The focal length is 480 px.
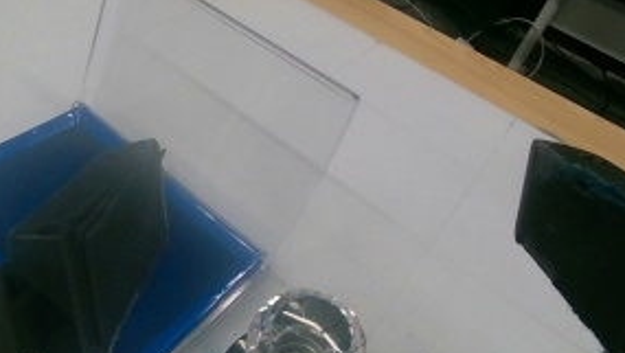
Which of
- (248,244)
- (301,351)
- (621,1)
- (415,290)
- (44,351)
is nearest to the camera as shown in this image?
(44,351)

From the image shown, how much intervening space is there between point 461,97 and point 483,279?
15.5cm

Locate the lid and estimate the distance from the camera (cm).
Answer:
(213, 121), 22.6 cm

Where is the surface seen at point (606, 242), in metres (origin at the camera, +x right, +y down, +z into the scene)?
(0.046, 0.010, 0.075)

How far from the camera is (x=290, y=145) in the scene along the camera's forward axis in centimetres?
20.8

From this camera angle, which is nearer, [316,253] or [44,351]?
[44,351]

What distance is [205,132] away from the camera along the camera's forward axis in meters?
0.231

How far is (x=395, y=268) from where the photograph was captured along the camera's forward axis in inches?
9.53

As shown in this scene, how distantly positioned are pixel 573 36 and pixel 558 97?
129.3cm

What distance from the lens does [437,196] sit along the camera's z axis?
282 millimetres

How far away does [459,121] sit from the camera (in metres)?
0.333

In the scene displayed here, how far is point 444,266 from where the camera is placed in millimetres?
249

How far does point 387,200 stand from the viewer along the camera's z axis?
0.271 m

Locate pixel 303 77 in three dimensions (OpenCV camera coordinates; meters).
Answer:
(-0.004, -0.039, 0.188)

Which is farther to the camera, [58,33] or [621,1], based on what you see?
[621,1]

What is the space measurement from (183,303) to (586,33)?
1.637 m

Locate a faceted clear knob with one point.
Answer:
(301, 345)

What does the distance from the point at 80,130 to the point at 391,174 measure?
173mm

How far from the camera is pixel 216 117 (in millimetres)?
224
